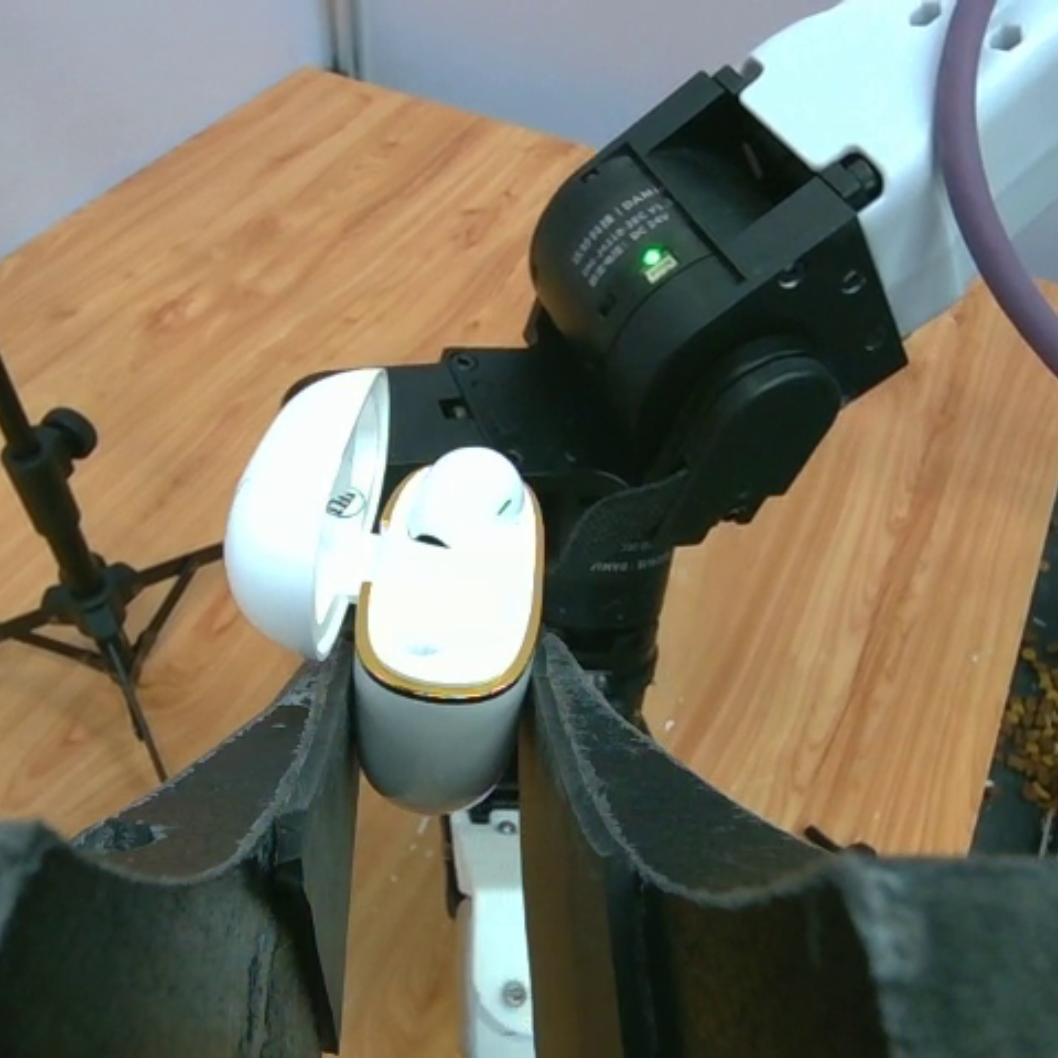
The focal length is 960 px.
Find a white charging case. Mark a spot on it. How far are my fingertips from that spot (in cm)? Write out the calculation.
Where the fingertips would meet: at (444, 649), depth: about 14.9 cm
White charging case: at (322, 556), depth: about 11.6 cm
Ahead = object depth - fingertip depth = 11.6 - 14.9 = -3.3 cm
Right of the fingertips: about -1.4 cm
Down from the fingertips: about -1.5 cm
Distance = sqrt(ahead^2 + right^2 + down^2) = sqrt((-3.3)^2 + (-1.4)^2 + (-1.5)^2) = 3.9 cm
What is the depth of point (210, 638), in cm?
48.2
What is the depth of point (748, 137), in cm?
21.5
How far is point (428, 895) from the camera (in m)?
0.399
